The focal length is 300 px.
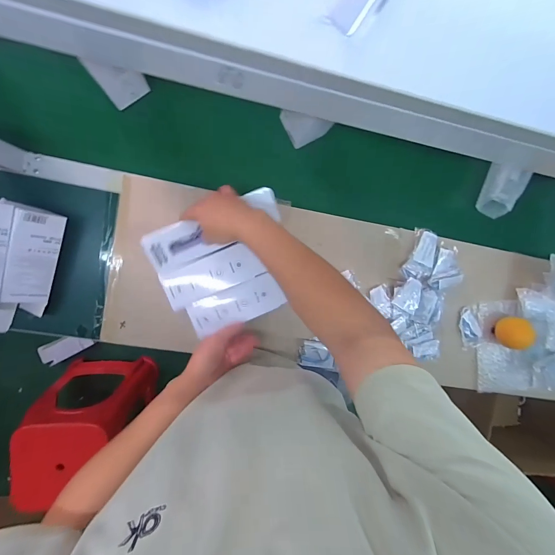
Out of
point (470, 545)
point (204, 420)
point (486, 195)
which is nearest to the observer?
point (470, 545)

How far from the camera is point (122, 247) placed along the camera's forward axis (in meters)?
0.600

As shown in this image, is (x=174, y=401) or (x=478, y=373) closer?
(x=174, y=401)

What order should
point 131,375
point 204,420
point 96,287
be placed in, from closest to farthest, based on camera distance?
1. point 204,420
2. point 96,287
3. point 131,375

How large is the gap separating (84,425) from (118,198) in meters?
0.930

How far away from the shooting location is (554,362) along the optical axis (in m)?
0.682

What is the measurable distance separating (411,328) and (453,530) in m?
0.543

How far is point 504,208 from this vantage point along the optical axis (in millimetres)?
670

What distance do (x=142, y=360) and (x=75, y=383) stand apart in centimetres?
31.5

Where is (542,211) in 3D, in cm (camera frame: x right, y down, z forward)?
(71.9, -18.0, 82.7)

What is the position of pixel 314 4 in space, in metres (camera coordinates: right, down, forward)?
(0.020, -0.147, 0.160)

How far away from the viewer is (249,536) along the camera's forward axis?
0.720 ft

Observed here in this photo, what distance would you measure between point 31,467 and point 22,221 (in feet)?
3.026

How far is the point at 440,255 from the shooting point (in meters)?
0.688

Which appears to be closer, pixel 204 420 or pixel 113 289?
pixel 204 420

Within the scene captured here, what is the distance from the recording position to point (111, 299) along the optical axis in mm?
606

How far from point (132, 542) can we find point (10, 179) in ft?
2.128

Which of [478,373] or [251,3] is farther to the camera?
[478,373]

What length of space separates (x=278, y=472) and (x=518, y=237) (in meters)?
1.022

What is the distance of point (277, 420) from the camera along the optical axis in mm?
329

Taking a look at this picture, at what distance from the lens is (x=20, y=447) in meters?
0.944

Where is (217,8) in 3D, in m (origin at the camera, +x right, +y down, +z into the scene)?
(-0.032, -0.141, 0.155)

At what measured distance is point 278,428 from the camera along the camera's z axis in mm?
314
